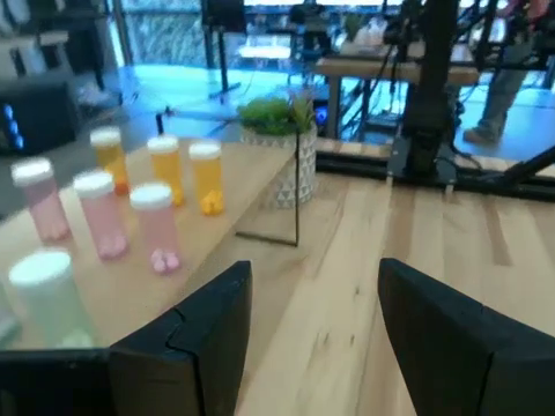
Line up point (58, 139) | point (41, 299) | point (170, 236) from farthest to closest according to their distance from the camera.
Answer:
point (58, 139)
point (170, 236)
point (41, 299)

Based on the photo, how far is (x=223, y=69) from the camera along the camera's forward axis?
408.9cm

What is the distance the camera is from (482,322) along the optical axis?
66 mm

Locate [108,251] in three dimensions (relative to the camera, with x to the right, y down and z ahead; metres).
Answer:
(-0.127, 0.033, 0.281)

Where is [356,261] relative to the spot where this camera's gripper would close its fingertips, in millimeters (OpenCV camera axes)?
(97, 53, 401)

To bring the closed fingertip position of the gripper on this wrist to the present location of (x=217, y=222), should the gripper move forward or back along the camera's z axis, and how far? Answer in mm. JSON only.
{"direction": "forward", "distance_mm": 216}

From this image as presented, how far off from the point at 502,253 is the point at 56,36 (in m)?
3.74

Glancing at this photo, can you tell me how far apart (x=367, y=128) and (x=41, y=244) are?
2.79 m

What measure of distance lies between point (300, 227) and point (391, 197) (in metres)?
0.19

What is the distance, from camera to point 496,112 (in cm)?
300.1

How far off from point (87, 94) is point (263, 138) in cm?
378.1

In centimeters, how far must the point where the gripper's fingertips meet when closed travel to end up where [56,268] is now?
13.7

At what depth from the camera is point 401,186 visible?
0.70 meters

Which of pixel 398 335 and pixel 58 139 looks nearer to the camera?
pixel 398 335

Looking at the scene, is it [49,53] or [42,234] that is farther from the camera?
[49,53]

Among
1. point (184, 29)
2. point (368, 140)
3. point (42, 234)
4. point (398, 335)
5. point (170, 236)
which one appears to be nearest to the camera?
point (398, 335)

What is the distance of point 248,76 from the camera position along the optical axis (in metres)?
4.04

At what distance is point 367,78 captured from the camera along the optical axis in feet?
5.99

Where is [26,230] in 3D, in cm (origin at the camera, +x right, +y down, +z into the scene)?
(-21.4, 1.9, 31.7)

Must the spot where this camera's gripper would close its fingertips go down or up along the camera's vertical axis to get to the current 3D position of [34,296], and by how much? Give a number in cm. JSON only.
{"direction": "down", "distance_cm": 2.2}

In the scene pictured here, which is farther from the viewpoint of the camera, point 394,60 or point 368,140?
point 368,140

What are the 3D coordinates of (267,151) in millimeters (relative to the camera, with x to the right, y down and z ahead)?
(-12, -70, 471)

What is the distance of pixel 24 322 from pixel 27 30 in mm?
3921

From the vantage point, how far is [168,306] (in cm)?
24.4

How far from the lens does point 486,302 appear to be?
1.448 feet

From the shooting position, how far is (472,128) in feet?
10.28

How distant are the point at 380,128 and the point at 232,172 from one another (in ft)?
8.65
